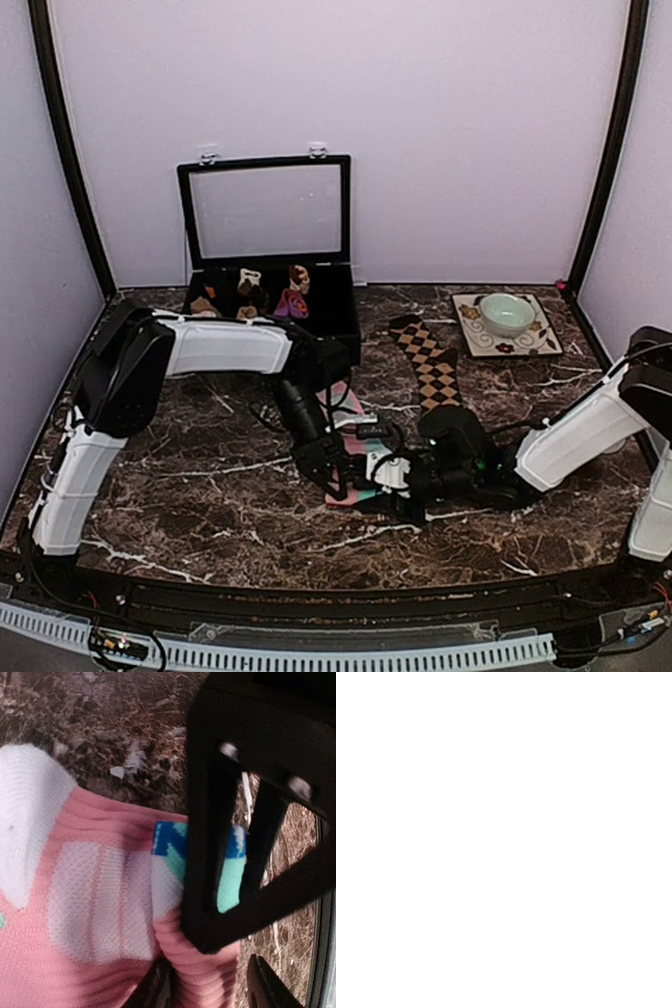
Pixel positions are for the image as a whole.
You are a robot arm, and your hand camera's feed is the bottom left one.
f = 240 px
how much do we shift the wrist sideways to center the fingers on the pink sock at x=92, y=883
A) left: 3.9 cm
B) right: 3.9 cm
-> A
